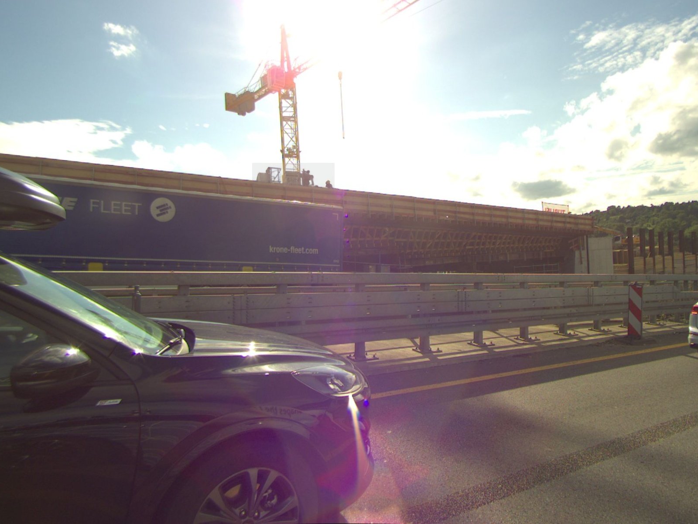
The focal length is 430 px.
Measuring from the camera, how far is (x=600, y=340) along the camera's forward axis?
29.2 feet

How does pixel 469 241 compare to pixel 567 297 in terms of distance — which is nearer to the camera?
pixel 567 297

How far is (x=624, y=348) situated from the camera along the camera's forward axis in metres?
8.00

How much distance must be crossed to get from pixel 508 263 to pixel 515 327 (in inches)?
1475

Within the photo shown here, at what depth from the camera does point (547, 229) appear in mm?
36676

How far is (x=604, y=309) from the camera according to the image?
982 centimetres

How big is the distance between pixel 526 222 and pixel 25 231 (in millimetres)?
31543

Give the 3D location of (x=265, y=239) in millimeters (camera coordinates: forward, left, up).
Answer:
(16706, 3220, 857)

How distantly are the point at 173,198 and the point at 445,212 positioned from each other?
19156 millimetres

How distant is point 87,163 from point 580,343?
19652 millimetres

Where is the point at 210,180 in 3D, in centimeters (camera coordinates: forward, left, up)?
(2128, 683, 389)

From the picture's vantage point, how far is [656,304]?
11.6m

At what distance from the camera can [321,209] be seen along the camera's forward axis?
18031 mm

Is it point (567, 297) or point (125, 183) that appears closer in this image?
point (567, 297)

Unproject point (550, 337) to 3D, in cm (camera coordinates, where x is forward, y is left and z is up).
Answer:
(859, -404, -145)

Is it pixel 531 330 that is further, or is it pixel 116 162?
pixel 116 162

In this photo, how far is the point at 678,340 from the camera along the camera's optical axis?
21.7ft

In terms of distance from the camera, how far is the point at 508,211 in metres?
32.8

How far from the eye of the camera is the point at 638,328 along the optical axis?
29.4 ft

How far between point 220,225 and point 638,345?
1307 cm

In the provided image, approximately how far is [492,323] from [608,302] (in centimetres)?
382

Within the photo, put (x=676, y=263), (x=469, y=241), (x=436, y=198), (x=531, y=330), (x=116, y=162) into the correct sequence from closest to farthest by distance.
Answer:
(x=531, y=330) < (x=116, y=162) < (x=436, y=198) < (x=469, y=241) < (x=676, y=263)

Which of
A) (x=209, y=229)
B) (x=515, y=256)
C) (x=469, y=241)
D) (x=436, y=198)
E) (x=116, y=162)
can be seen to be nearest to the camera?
(x=209, y=229)
